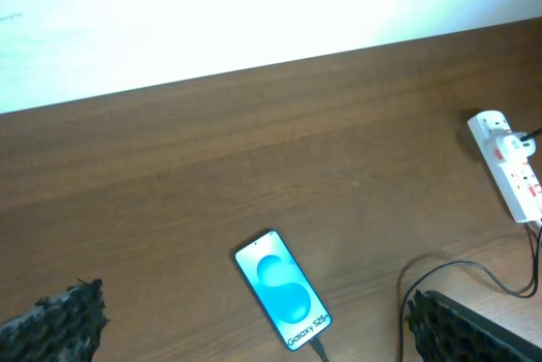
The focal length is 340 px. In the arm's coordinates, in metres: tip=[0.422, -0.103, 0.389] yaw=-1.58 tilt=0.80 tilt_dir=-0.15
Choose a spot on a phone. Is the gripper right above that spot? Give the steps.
Phone: at (282, 290)
Where the gripper would land: (220, 304)
Gap right in the picture: about 0.086 m
Gap up in the picture: about 0.020 m
Picture right, in the arm's axes = (cos(yaw), sin(yaw)) = (cos(-1.58), sin(-1.58)) = (-0.009, -1.000)
Picture up, in the arm's axes = (-sin(yaw), cos(yaw)) = (1.000, -0.009)
Move = gap right * picture right + gap up * picture up = 0.086 * (-0.009, -1.000) + 0.020 * (1.000, -0.009) = (0.019, -0.086) m
Target = tip + move = (0.422, -0.103) + (0.019, -0.086) = (0.441, -0.189) m
Length of the move = sqrt(0.019^2 + (-0.086)^2) = 0.088 m
Lined up (within 0.02 m)? 0.088 >= 0.02, so no
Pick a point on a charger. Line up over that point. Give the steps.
Charger: at (323, 356)
Where the gripper would land: (220, 304)
Gap right in the picture: about 0.146 m
Gap up in the picture: about -0.069 m
Picture right, in the arm's axes = (cos(yaw), sin(yaw)) = (cos(-1.58), sin(-1.58)) = (-0.009, -1.000)
Picture up, in the arm's axes = (-sin(yaw), cos(yaw)) = (1.000, -0.009)
Move = gap right * picture right + gap up * picture up = 0.146 * (-0.009, -1.000) + (-0.069) * (1.000, -0.009) = (-0.070, -0.145) m
Target = tip + move = (0.422, -0.103) + (-0.070, -0.145) = (0.352, -0.248) m
Length of the move = sqrt((-0.070)^2 + (-0.145)^2) = 0.161 m
Lined up before moving (within 0.02 m)? 0.161 >= 0.02, so no
